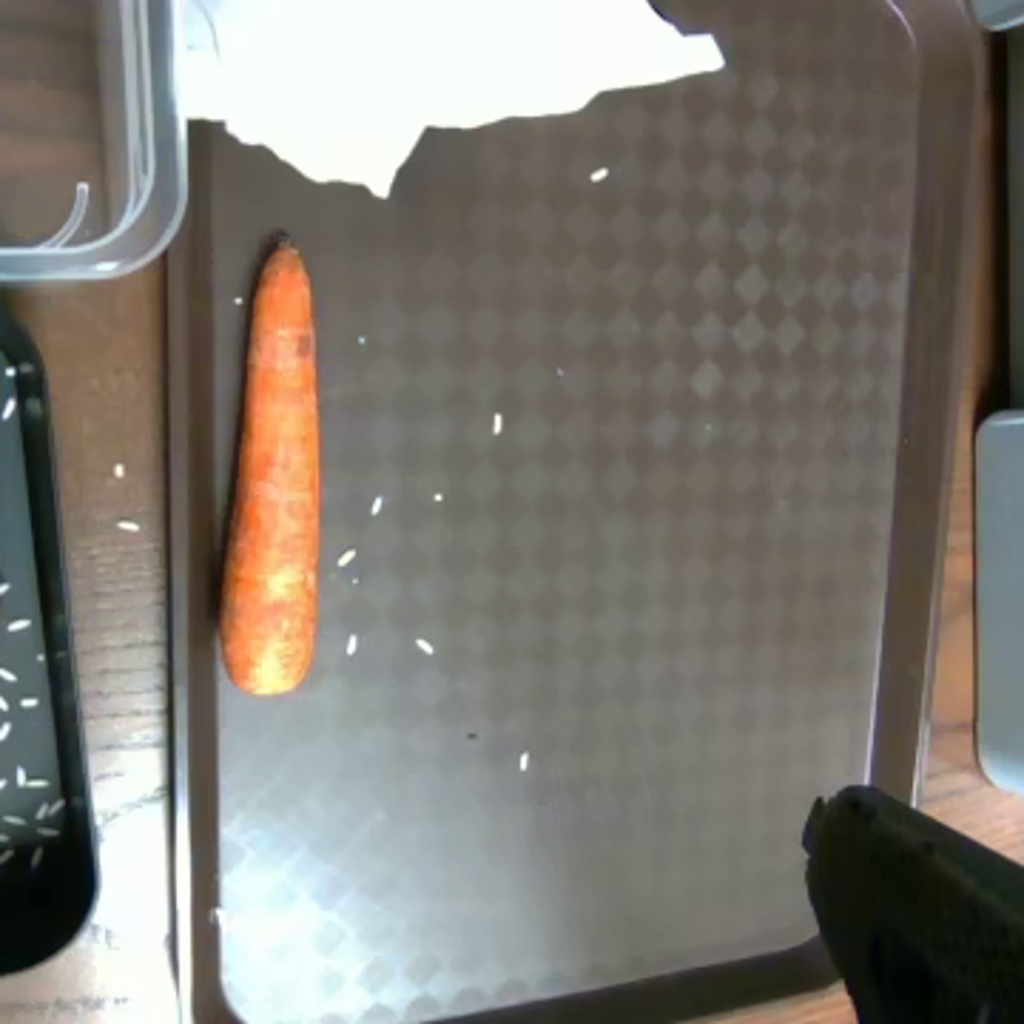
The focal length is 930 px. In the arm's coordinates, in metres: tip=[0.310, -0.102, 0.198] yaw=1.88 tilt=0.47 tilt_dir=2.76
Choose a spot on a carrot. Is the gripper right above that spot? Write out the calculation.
Carrot: pixel (271, 556)
Spot straight below the gripper: (175, 561)
Error right in the picture ≈ 0.026 m
Error up in the picture ≈ 0.003 m
Picture right, in the arm's axes = (cos(yaw), sin(yaw)) = (cos(1.88), sin(1.88)) = (-0.304, 0.953)
Picture up, in the arm's axes = (-sin(yaw), cos(yaw)) = (-0.953, -0.304)
Move = error right × picture right + error up × picture up = 0.026 × (-0.304, 0.953) + 0.003 × (-0.953, -0.304) = (-0.011, 0.024) m
Target = tip + move = (0.310, -0.102) + (-0.011, 0.024) = (0.299, -0.078) m
Distance to move = √((-0.011)² + 0.024²) = 0.026 m
Lined up (within 0.02 m)? 0.026 ≥ 0.02, so no
